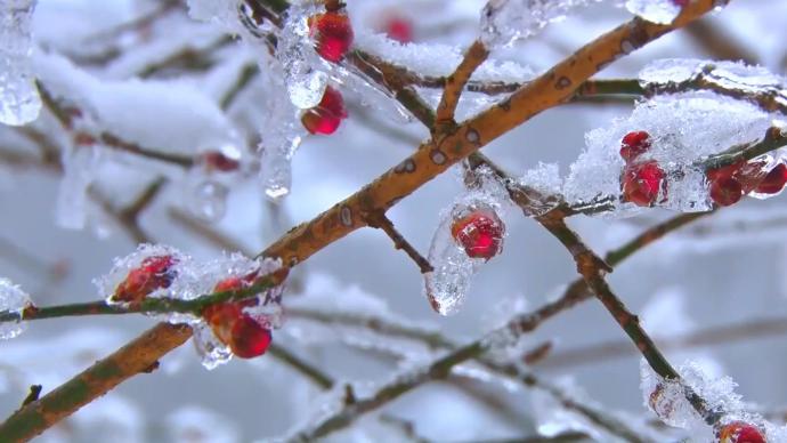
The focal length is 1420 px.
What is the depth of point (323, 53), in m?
0.211
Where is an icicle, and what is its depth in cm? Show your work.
Position in the image: (464, 242)
Opposite edges: (436, 311), (492, 174)
Size in the image = sqrt((492 - 436)**2 + (311 - 174)**2) = 148 px
True size ~ 2.1 cm
Depth = focal length * true size / size in the image = 1420 * 2.1 / 148 = 20.1 cm
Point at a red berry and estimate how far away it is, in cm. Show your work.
Position in the image: (146, 279)
Opposite edges: (113, 299), (176, 259)
Size in the image = sqrt((176 - 113)**2 + (299 - 259)**2) = 75 px
True size ~ 1.1 cm
Depth = focal length * true size / size in the image = 1420 * 1.1 / 75 = 20.8 cm
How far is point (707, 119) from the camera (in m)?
0.211
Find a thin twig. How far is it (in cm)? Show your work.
Position in the image: (460, 82)
Opposite edges: (436, 128), (480, 41)
Size in the image = sqrt((480 - 436)**2 + (128 - 41)**2) = 97 px
True size ~ 1.3 cm
Depth = focal length * true size / size in the image = 1420 * 1.3 / 97 = 19.0 cm
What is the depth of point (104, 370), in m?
0.209
